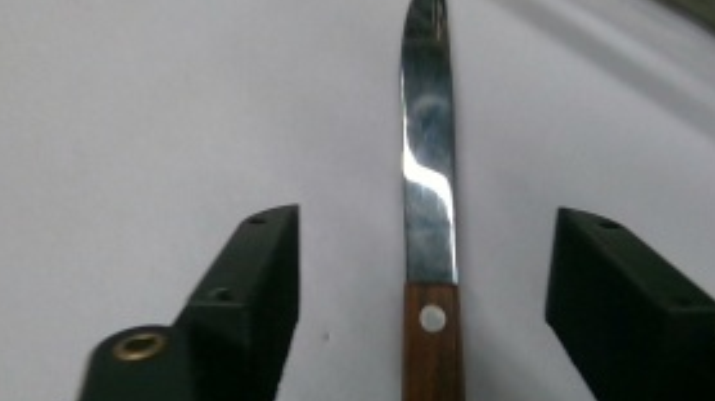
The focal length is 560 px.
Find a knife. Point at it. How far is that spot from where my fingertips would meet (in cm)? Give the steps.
Where the fingertips would meet: at (413, 248), depth: about 11.2 cm
Knife: at (430, 284), depth: about 13.9 cm
Ahead = object depth - fingertip depth = 13.9 - 11.2 = 2.7 cm
Right of the fingertips: about 0.6 cm
Down from the fingertips: about 1.1 cm
Distance = sqrt(ahead^2 + right^2 + down^2) = sqrt(2.7^2 + 0.6^2 + 1.1^2) = 3.0 cm
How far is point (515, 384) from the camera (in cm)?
13.3
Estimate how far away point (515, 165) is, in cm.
15.3
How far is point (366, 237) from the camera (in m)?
0.148
